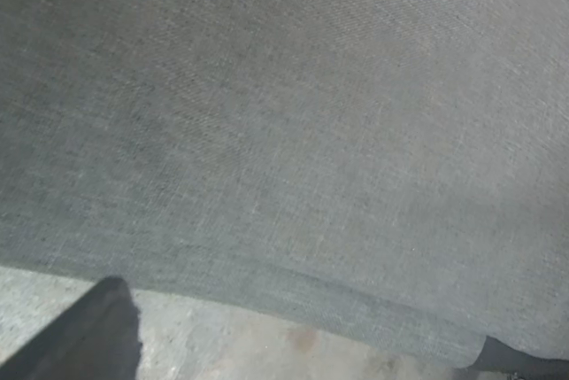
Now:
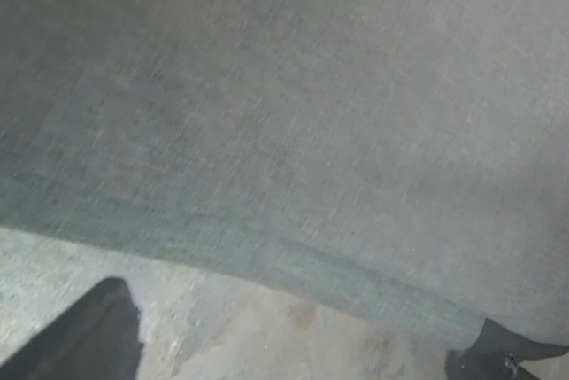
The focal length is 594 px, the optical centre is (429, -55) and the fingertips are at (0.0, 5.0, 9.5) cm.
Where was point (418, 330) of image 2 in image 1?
[417, 350]
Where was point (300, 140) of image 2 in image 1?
[284, 170]
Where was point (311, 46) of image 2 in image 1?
[292, 78]
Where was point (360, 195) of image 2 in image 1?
[349, 220]
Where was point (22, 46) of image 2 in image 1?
[2, 97]
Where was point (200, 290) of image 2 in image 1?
[197, 315]
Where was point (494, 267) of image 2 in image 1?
[492, 285]
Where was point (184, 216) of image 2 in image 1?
[171, 248]
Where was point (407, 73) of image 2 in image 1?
[394, 98]
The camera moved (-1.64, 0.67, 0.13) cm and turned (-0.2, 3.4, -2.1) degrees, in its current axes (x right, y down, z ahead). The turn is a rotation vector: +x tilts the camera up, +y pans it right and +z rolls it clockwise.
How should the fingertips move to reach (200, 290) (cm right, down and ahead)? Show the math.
Same point in image 1: (197, 315)
Lens distortion: small
Corrected for the turn = (197, 315) rotated by (0.2, -3.4, 2.1) degrees = (142, 312)
Disparity in x = 142 - 200 = -58 px
Pixels from centre = 142 - 429 = -287 px
Depth = (focal length * move right - pixels from centre * move ahead) / disparity = (594 * (-1.64) - (-287) * 0.13) / (-58) = (-974.16 - (-37.31)) / (-58) = -936.85 / (-58) = 16.2 cm
Right of the camera ≈ -6.2 cm
Down from the camera ≈ 8.8 cm
Offset = (right, down, depth) - fingertips = (-6.2, 8.8, 16.2) - (0.0, 5.0, 9.5) = (-6.2, 3.8, 6.7) cm
Is that point where the fingertips would close? no
